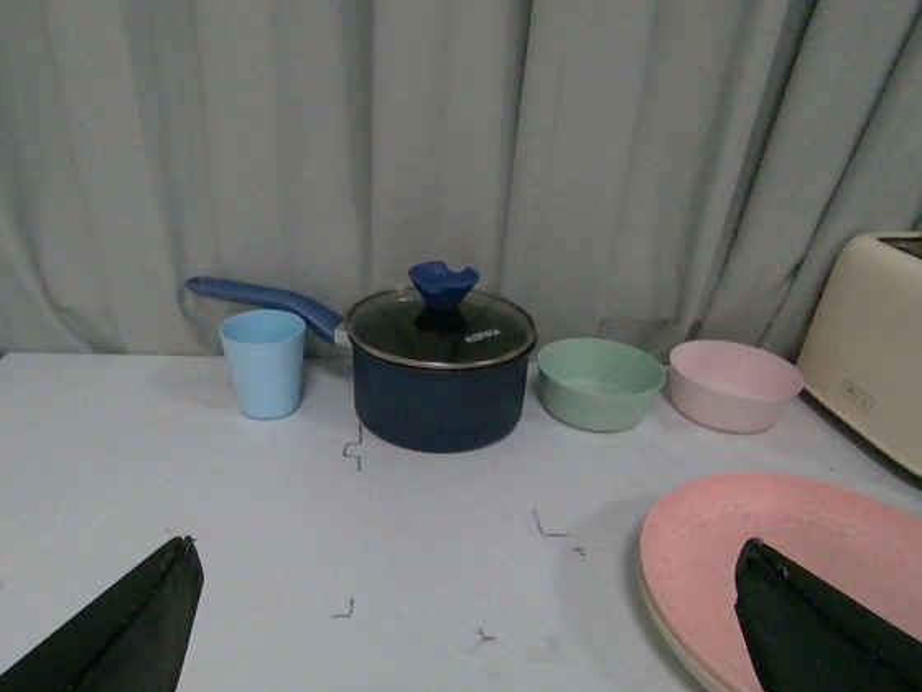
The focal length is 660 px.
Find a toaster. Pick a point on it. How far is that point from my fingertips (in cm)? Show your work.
Where the fingertips would meet: pixel (452, 543), depth ≈ 10.2 cm
Toaster: pixel (861, 353), depth ≈ 58.7 cm
Forward = object depth − fingertip depth = 58.7 − 10.2 = 48.5 cm
Right of the fingertips ≈ 41.2 cm
Down from the fingertips ≈ -6.8 cm
Distance = √(forward² + right² + down²) = √(48.5² + 41.2² + (-6.8)²) = 64.0 cm
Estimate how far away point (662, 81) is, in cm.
55.0
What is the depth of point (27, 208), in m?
0.611
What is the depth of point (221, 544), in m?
0.475
